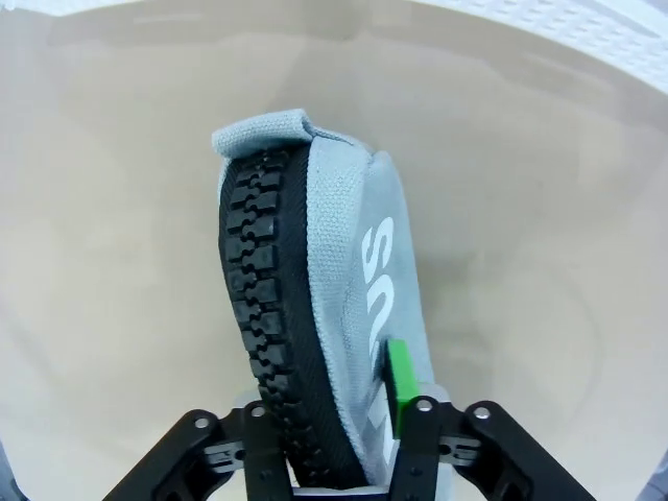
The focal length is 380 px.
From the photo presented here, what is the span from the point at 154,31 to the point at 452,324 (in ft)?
0.732

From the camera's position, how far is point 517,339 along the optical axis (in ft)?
0.568

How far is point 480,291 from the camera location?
0.563 ft

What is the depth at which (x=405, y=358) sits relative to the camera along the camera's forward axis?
11.8 centimetres

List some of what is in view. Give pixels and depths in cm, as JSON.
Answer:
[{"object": "black zipper", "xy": [256, 283], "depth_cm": 7.8}]

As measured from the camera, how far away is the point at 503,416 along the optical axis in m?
0.093

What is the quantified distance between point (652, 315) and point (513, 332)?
0.309 ft

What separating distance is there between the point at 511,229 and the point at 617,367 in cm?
11.0

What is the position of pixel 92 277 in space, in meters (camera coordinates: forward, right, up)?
(0.199, -0.148, -0.012)

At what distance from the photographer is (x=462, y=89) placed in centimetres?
15.6

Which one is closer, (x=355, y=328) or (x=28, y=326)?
(x=355, y=328)

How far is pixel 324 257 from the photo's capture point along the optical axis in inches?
3.12

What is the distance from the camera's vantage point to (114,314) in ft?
0.660

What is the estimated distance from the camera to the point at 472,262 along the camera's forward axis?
0.170 m

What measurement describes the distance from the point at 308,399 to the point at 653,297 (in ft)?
0.663

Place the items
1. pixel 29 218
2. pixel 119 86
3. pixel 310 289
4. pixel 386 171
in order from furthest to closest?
pixel 29 218 > pixel 119 86 > pixel 386 171 > pixel 310 289

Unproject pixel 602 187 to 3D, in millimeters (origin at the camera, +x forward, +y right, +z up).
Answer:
(154, 134, 35)

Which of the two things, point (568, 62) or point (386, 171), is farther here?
point (568, 62)
